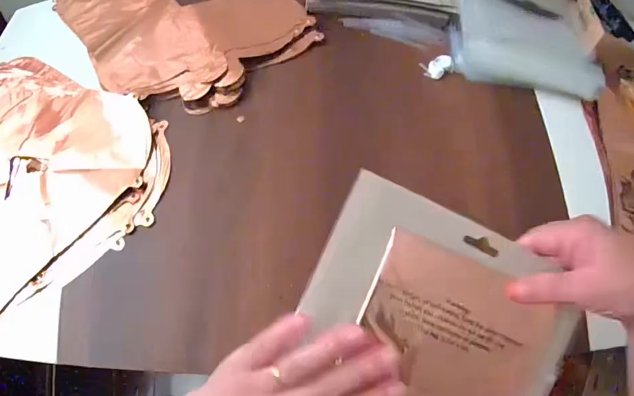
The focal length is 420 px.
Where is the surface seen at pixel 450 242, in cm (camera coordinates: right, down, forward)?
(9.0, 2.9, 26.8)

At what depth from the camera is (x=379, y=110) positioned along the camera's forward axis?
0.463m

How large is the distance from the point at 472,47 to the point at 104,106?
464 millimetres

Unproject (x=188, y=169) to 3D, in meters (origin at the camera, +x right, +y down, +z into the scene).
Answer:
(-0.132, -0.032, 0.415)

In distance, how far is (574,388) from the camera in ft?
2.056

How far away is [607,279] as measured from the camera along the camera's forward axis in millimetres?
214

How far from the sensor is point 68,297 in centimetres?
35.1

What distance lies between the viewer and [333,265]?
26.3 cm

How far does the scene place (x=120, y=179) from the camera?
402 millimetres

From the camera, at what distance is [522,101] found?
0.493m

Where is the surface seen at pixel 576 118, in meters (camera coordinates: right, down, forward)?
(0.352, -0.123, 0.486)

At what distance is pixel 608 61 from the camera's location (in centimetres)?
49.7

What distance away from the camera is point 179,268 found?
372 mm

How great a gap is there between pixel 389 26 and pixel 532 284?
0.396 metres

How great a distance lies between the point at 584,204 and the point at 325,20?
402mm
